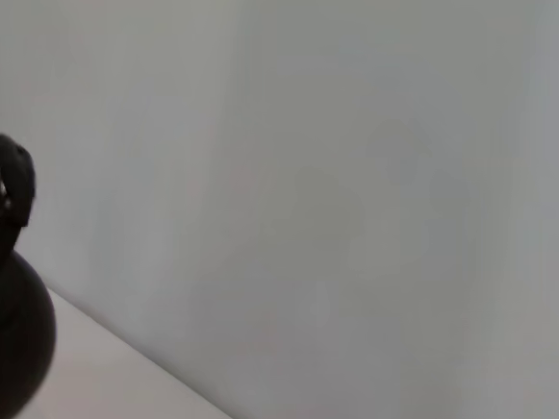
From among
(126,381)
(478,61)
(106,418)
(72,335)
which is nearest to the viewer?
(478,61)

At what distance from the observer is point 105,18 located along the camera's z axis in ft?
1.938

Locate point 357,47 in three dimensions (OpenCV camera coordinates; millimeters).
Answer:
(55, -115, 413)

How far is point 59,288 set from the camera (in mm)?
693

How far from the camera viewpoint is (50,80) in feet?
2.181

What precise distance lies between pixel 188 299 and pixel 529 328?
306 millimetres

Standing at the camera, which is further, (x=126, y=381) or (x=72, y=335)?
(x=72, y=335)

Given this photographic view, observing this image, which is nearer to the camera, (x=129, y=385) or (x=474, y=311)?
(x=474, y=311)

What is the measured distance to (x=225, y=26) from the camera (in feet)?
1.606

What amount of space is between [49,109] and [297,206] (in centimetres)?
36.7

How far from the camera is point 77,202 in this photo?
653 mm

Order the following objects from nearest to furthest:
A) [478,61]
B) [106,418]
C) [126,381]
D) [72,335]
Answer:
[478,61], [106,418], [126,381], [72,335]

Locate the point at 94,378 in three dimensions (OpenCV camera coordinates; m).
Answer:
(-0.168, 0.154, 0.537)

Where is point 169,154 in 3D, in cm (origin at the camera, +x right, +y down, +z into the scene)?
(-10.3, -5.2, 54.8)

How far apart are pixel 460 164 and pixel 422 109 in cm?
4.5

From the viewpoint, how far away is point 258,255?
48.8cm

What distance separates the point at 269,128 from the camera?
0.469 meters

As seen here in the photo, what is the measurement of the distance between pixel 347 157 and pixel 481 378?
17.4 cm

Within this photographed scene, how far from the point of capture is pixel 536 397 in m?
0.359

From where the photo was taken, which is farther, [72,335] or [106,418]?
[72,335]

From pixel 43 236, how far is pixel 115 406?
0.285 m

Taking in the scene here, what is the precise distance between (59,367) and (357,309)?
0.292m

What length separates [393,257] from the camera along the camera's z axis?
16.11 inches
